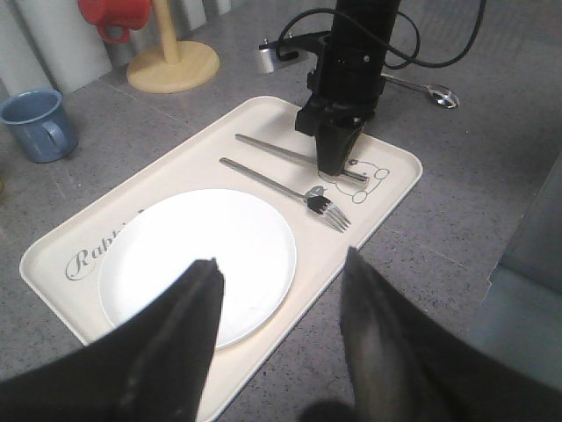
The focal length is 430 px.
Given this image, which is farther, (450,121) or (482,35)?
(482,35)

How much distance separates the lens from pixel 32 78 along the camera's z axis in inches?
24.75

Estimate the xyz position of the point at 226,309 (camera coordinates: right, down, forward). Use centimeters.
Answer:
(-4.8, 10.4, 38.2)

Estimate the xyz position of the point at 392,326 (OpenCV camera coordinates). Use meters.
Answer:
(0.022, 0.026, 0.085)

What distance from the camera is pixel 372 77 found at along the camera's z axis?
41.4 centimetres

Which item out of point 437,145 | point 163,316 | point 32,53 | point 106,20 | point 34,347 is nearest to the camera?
point 163,316

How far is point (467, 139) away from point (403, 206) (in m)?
0.15

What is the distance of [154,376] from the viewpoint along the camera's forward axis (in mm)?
73

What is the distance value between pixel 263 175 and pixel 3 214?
29.7 cm

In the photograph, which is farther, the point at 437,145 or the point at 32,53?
the point at 32,53

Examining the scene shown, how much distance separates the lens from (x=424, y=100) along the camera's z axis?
60.3 cm

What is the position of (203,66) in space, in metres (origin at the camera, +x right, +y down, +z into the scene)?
(-0.125, -0.200, 0.689)

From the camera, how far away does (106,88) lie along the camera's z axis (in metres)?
0.68

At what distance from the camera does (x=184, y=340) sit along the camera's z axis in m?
0.09

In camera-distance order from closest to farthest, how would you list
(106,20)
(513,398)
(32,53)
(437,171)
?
(513,398), (437,171), (106,20), (32,53)

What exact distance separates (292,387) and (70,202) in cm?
33.0

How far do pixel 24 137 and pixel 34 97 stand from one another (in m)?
0.06

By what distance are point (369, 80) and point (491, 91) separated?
29.0cm

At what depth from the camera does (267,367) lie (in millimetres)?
351

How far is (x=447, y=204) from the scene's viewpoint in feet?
1.52

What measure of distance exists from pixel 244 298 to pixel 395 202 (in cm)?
18.9

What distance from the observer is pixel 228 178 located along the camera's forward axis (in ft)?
1.67
